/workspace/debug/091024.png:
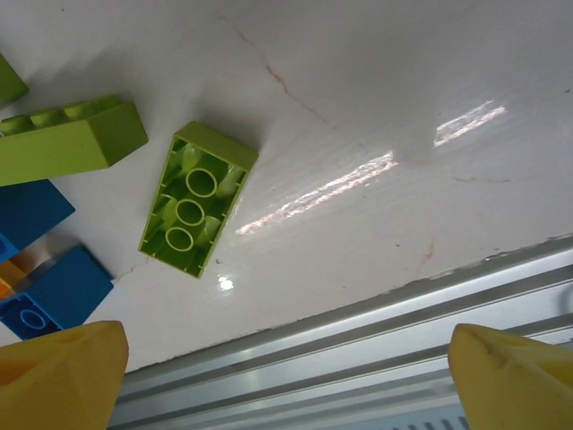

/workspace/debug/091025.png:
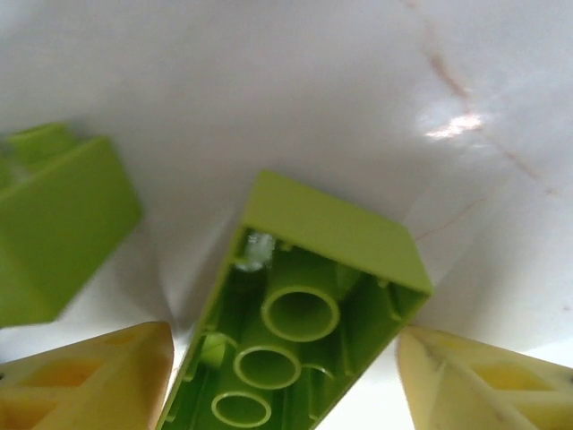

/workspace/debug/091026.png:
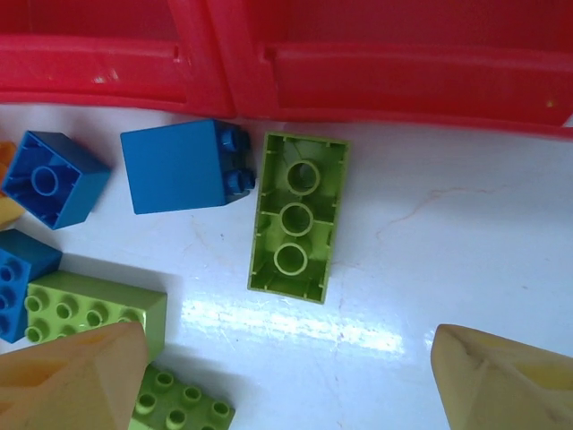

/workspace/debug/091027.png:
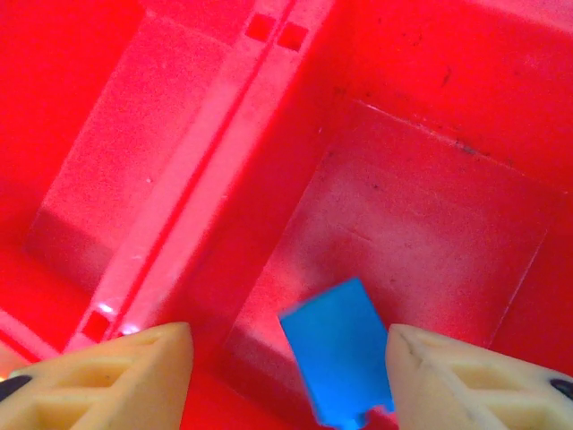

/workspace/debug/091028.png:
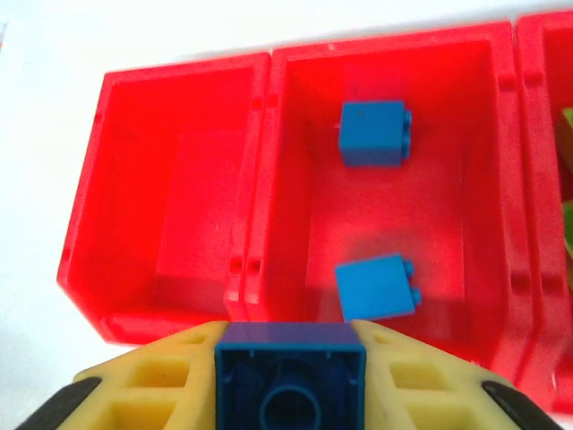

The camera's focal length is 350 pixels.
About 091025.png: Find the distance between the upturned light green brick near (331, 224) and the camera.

Approximately 6.3 centimeters.

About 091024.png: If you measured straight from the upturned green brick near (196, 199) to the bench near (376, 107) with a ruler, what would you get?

Approximately 8.2 centimeters.

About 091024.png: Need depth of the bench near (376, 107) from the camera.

Approximately 13.8 centimeters.

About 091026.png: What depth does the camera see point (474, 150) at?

Approximately 14.0 centimeters.

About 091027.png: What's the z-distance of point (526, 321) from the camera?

Approximately 12.9 centimeters.

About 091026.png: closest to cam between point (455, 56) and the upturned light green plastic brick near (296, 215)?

Point (455, 56).

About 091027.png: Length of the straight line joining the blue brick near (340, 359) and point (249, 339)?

Approximately 5.2 centimeters.

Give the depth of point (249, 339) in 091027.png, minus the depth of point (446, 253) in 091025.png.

8.0 centimeters.

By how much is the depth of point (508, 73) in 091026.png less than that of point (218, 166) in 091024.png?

5.0 centimeters.

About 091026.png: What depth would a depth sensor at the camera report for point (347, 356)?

Approximately 16.5 centimeters.

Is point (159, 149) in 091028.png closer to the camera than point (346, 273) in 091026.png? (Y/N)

N.

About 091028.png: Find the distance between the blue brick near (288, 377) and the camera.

Approximately 6.9 centimeters.

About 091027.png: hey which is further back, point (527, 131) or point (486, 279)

Point (486, 279).

